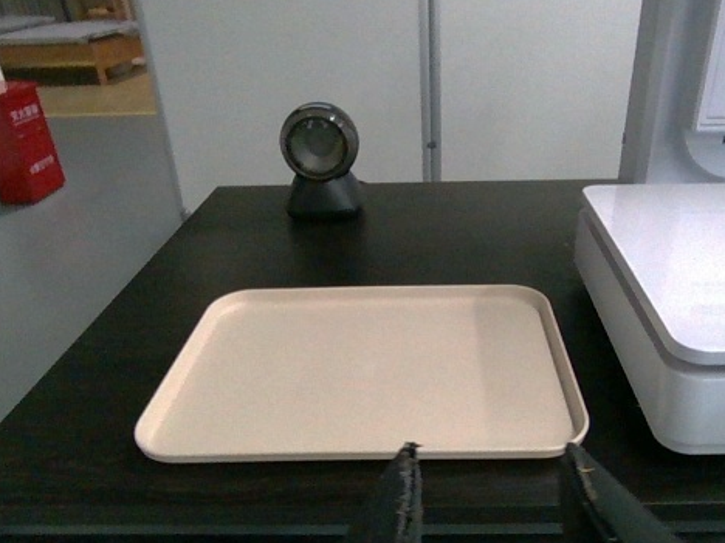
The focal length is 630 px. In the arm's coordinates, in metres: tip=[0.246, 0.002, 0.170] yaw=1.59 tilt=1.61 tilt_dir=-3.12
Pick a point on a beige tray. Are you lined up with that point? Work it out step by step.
Beige tray: at (352, 373)
Where the gripper would land if lowered straight down: below the picture
Gap right in the picture ≈ -0.070 m
Gap up in the picture ≈ 0.326 m
Picture right, in the arm's axes = (cos(yaw), sin(yaw)) = (cos(1.59), sin(1.59)) = (-0.019, 1.000)
Picture up, in the arm's axes = (-sin(yaw), cos(yaw)) = (-1.000, -0.019)
Move = gap right * picture right + gap up * picture up = -0.070 * (-0.019, 1.000) + 0.326 * (-1.000, -0.019) = (-0.325, -0.076) m
Goal = tip + move = (0.246, 0.002) + (-0.325, -0.076) = (-0.079, -0.074) m
Length of the move = sqrt((-0.325)^2 + (-0.076)^2) = 0.334 m
Lined up (within 0.02 m)? 0.334 >= 0.02, so no
